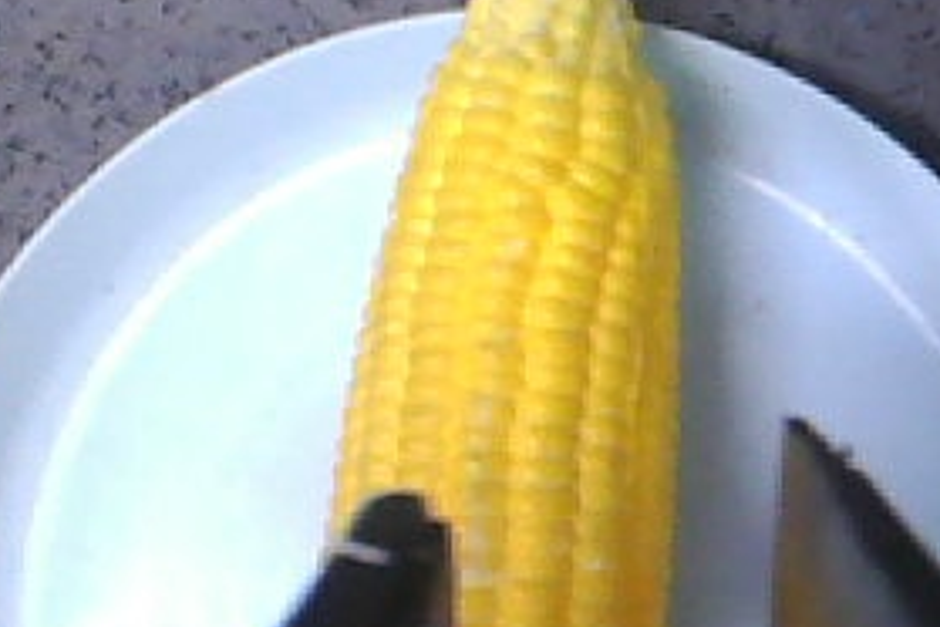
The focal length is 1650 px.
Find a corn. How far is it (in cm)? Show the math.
Location: (513, 375)
Opposite edges: (343, 424), (677, 436)
Span in pixels = √((677 − 343)² + (436 − 424)²) = 334 px
Physical span ≈ 4.6 cm
Depth = focal length × physical span / span in pixels = 1650 × 4.6 / 334 = 22.7 cm
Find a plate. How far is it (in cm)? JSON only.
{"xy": [116, 476], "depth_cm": 26.7}
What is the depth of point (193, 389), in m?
0.269
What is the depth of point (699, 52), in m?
0.251
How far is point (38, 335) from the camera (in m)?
0.263
